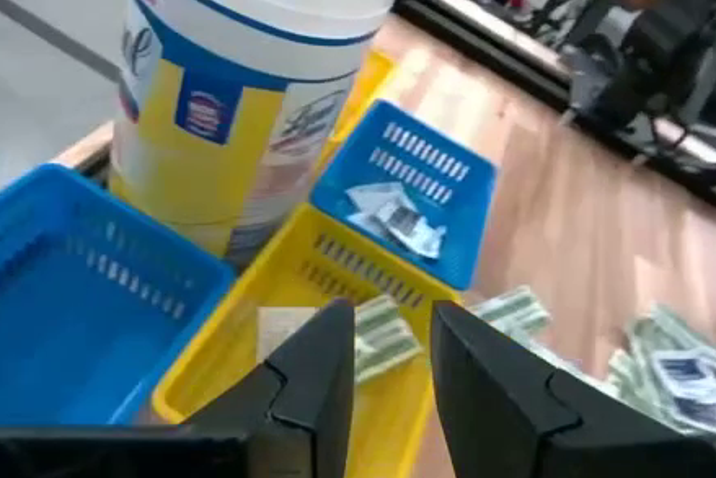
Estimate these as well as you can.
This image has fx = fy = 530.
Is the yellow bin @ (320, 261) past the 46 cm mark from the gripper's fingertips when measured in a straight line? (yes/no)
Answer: no
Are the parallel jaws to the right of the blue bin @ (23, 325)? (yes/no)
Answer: yes
